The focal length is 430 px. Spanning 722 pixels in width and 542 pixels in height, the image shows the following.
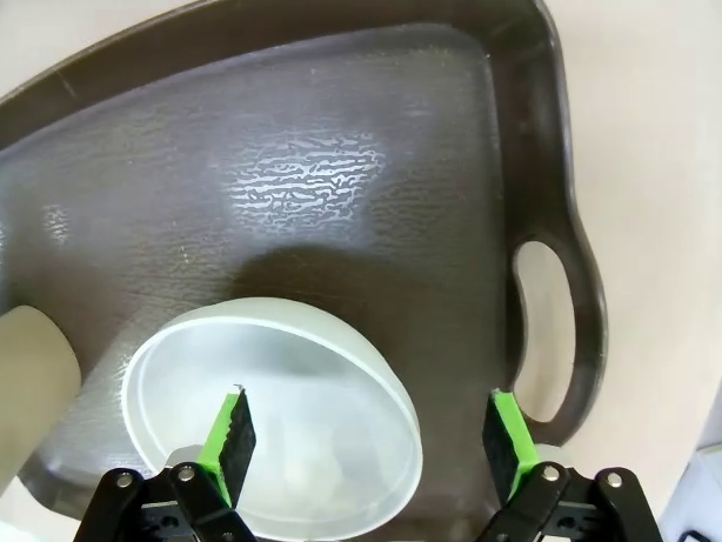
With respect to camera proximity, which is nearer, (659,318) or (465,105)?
(465,105)

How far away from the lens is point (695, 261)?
15.7 centimetres

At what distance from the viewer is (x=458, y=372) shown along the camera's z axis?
7.29 inches

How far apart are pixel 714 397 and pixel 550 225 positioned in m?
0.177

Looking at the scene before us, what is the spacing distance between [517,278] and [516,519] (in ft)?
0.348

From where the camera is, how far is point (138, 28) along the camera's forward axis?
115 mm

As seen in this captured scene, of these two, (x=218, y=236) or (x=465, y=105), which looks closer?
(x=465, y=105)

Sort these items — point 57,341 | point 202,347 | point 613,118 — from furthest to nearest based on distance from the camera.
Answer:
1. point 57,341
2. point 202,347
3. point 613,118

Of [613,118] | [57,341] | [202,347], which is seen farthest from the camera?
[57,341]

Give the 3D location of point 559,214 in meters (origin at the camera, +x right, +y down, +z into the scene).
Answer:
(0.068, -0.020, 0.135)

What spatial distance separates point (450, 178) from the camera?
0.154 metres

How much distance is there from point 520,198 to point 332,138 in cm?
7.2

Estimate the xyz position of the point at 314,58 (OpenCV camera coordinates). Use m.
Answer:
(-0.017, -0.077, 0.140)

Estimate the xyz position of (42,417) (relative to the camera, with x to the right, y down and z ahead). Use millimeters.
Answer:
(-166, 76, 169)

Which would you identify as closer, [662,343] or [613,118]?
[613,118]

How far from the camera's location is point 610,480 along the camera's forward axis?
3.16 inches

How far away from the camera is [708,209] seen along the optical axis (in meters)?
0.147

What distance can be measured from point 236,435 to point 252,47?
133 mm

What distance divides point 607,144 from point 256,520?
0.217 metres

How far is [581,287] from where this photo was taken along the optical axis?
13.6 centimetres

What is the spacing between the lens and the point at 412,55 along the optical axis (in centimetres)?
13.8

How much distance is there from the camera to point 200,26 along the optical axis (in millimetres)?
121

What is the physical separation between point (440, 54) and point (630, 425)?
211mm
